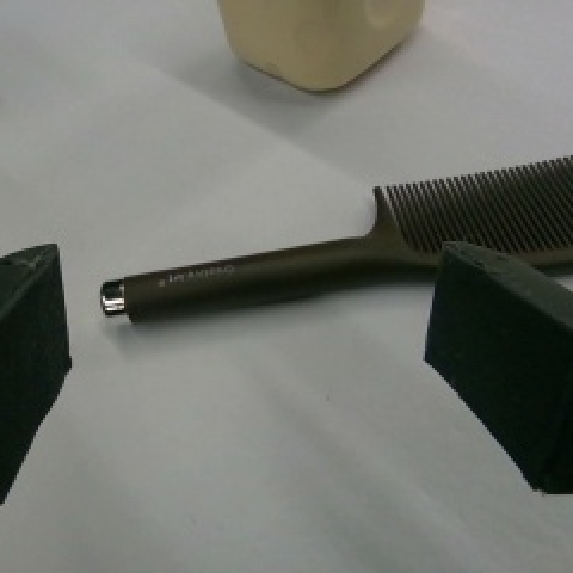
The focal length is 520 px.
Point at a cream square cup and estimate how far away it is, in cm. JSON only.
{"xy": [318, 39], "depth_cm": 22.7}
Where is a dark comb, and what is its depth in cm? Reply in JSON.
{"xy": [423, 235], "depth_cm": 19.2}
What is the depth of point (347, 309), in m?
0.192
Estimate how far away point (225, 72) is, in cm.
28.8
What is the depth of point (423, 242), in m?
0.190
